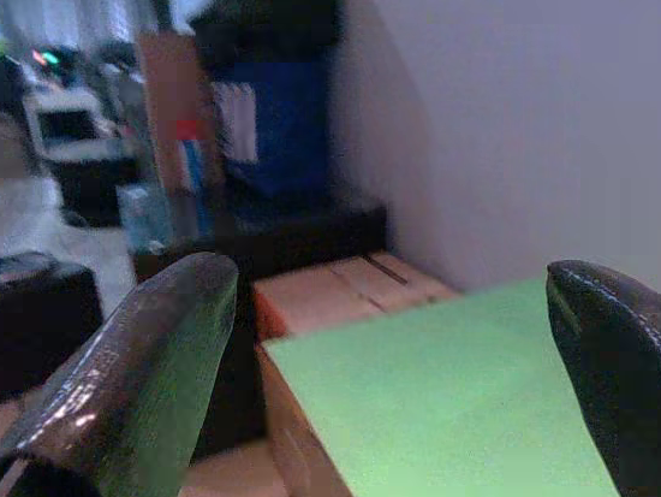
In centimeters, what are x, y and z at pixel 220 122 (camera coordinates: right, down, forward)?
(-25.0, -28.9, 113.6)

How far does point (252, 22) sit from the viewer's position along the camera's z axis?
3.136 ft

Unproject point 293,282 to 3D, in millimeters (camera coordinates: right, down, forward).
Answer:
(-66, 65, 926)

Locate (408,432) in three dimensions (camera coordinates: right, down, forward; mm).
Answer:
(72, 169, 447)

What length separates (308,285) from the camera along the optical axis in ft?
3.00

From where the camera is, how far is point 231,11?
0.96 meters

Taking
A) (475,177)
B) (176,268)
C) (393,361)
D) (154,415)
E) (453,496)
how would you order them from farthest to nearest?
1. (475,177)
2. (393,361)
3. (453,496)
4. (176,268)
5. (154,415)

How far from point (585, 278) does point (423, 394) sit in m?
0.44

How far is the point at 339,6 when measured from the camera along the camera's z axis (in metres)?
1.03

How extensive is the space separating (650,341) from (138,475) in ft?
0.24

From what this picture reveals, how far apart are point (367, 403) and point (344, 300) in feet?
1.28

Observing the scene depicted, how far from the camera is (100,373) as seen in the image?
0.06 m

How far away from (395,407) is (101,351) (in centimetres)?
44.6

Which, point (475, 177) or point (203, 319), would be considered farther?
point (475, 177)

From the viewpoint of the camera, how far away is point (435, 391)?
0.50m

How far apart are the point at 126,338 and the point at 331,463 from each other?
397mm

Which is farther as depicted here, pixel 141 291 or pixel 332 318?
pixel 332 318

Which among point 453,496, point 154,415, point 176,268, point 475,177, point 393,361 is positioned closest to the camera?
point 154,415

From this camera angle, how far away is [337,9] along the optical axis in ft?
3.35

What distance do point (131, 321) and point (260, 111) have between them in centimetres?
102.0

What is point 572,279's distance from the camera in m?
0.09

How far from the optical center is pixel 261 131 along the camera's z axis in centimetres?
105.7
